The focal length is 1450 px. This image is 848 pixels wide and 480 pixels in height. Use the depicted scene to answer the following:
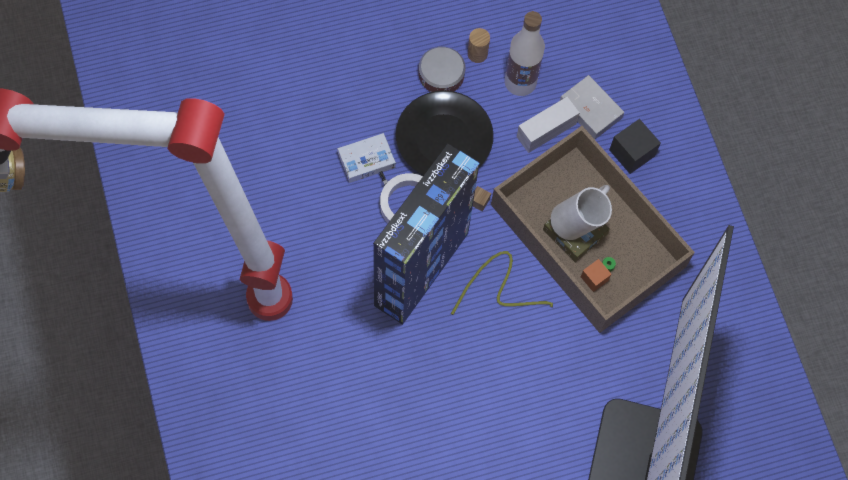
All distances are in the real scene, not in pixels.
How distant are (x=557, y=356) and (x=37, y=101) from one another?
1577 mm

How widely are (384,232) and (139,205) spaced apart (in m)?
0.557

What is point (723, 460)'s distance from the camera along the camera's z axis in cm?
241.8

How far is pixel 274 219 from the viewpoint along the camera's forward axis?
100.34 inches

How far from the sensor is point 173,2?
2697 millimetres

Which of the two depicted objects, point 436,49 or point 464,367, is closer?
point 464,367

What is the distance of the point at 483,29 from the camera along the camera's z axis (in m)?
2.623

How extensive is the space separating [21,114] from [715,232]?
1.236 meters

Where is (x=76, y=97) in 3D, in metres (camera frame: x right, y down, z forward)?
(-0.824, -0.338, 3.430)

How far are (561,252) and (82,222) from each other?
1.289m

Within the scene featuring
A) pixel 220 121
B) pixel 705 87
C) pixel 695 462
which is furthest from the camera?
pixel 705 87

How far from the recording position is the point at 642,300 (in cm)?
251.3

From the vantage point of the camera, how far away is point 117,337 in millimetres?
3224

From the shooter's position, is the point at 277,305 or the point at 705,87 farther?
the point at 705,87

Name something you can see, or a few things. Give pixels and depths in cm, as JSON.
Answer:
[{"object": "box", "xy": [594, 107], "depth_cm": 261.3}, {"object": "can", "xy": [441, 69], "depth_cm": 262.4}]

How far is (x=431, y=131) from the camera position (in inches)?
102.89

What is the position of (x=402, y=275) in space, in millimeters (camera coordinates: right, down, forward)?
(-34, 55, 2254)

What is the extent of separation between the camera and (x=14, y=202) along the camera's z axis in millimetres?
3331
